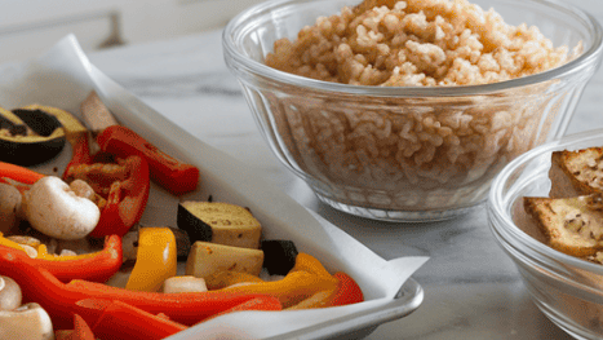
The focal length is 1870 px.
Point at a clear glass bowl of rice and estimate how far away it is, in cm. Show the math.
Pixel: (411, 88)
Edge pixels: (245, 97), (593, 73)
Span in pixels = √((593 − 245)² + (97 − 73)²) = 349 px
Actual span ≈ 16.8 cm
Depth = focal length × actual span / span in pixels = 1870 × 16.8 / 349 = 90.0 cm
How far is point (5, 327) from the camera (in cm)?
77.4
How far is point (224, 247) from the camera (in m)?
0.848
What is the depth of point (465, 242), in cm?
89.9
